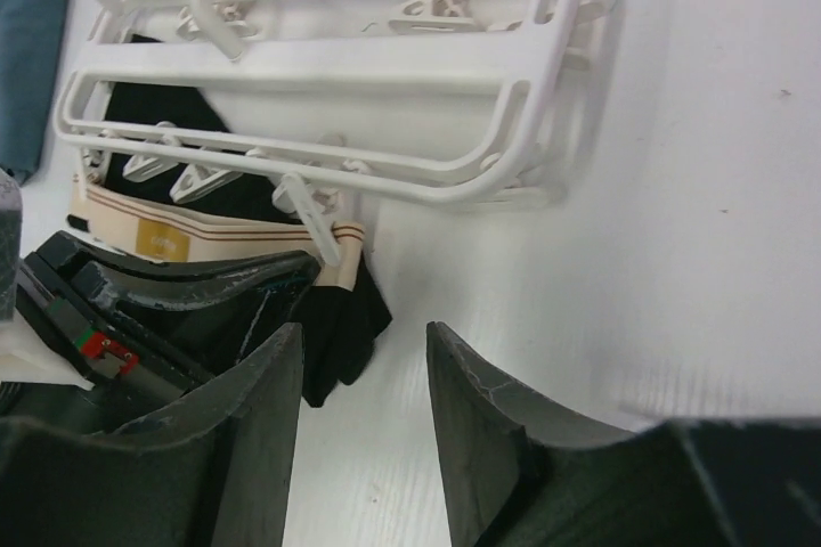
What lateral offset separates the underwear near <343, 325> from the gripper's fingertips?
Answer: 1.1 cm left
